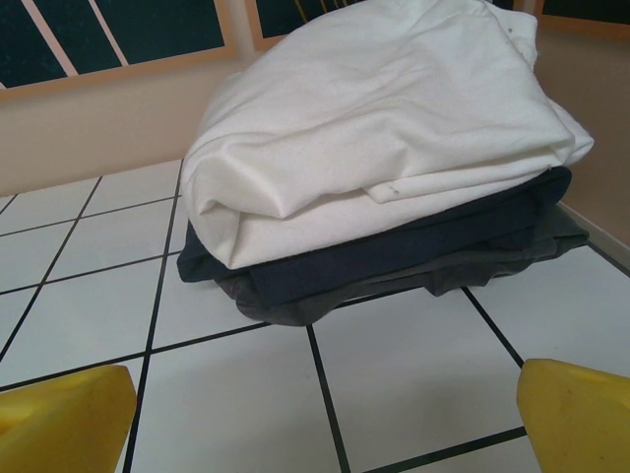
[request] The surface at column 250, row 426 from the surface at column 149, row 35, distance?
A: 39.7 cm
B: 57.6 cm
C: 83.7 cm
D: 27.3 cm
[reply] A: 39.7 cm
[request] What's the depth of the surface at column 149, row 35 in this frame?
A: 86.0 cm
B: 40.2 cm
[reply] B: 40.2 cm
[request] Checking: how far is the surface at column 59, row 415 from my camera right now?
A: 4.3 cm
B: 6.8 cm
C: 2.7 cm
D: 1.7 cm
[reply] B: 6.8 cm
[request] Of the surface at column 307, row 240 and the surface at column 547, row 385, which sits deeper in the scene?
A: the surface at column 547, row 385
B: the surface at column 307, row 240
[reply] B: the surface at column 307, row 240
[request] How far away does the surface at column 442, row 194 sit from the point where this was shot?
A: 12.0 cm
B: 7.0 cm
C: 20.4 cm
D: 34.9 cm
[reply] C: 20.4 cm
